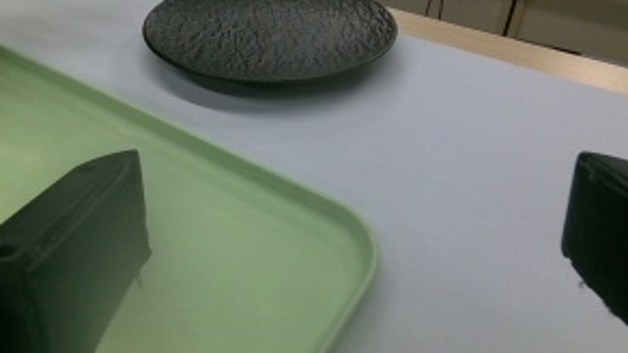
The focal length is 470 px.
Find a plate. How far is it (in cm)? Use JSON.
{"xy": [244, 29], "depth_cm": 41.2}
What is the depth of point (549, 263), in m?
0.225
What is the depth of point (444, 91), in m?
0.350
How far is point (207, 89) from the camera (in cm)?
33.9
